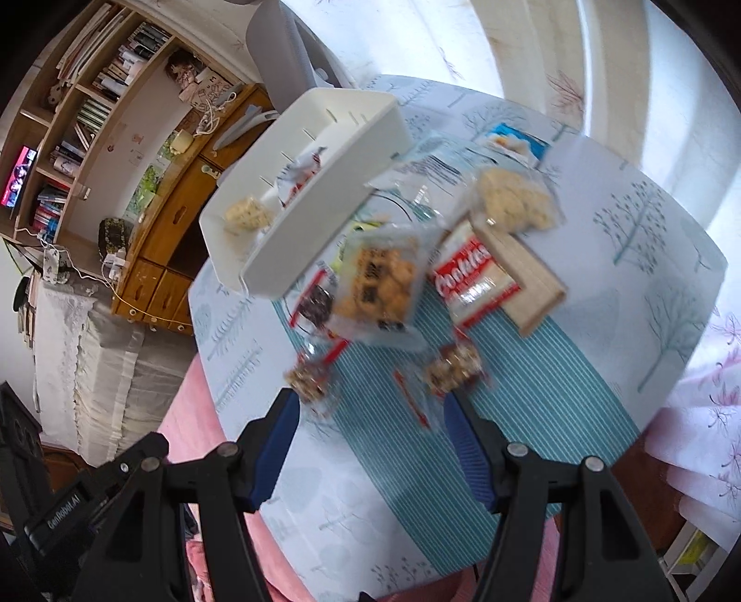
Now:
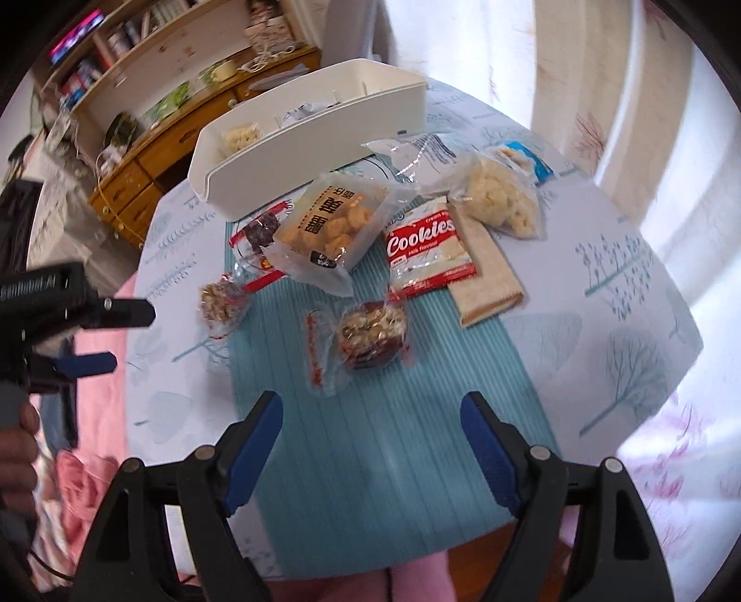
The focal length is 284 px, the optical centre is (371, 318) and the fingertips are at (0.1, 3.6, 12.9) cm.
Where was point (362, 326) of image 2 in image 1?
[446, 371]
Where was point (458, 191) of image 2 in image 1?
[479, 216]
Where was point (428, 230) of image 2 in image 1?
[466, 262]
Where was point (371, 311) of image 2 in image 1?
[448, 355]
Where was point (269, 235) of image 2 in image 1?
[325, 309]
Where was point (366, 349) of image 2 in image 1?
[455, 387]
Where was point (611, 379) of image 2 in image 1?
[654, 334]
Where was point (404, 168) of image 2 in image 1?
[415, 197]
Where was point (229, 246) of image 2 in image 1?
[289, 326]
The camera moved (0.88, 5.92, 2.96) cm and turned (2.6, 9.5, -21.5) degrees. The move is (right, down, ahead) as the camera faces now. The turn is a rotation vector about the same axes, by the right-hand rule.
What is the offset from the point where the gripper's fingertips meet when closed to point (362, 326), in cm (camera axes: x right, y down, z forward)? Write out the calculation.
In image 1: (446, 371)
Lens distortion: small
Without the rotation = (446, 371) rotated by (-2.6, -9.5, 21.5) degrees = (372, 398)
Disparity in y = 398 − 326 = 72 px
Pixels from centre = 398 − 318 = 80 px
Depth = (focal length × move down − pixels from centre × move ahead) / disparity = (284 × 5.92 − 80 × 2.96) / 72 = (1681.28 − 236.8) / 72 = 1444.48 / 72 = 20.1 cm
Right of the camera = (x − centre x) × depth / focal length = (362 − 371) × 20.1 / 284 = -0.6 cm
Down from the camera = (y − centre y) × depth / focal length = (326 − 318) × 20.1 / 284 = 0.6 cm
From the fingertips = (right, down, depth) − fingertips = (-0.6, 0.6, 20.1) − (0.1, 3.6, 12.9) = (-0.7, -3.0, 7.2) cm
Between the fingers? no
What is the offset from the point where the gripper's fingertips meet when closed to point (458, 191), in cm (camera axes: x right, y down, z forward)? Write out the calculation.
In image 1: (479, 216)
Lens distortion: too large to triangulate
Estimated depth ≈ 21.5 cm
Right of the camera ≈ 7.3 cm
Down from the camera ≈ -10.8 cm
From the fingertips = (right, down, depth) − fingertips = (7.3, -10.8, 21.5) − (0.1, 3.6, 12.9) = (7.2, -14.4, 8.6) cm
Between the fingers? no
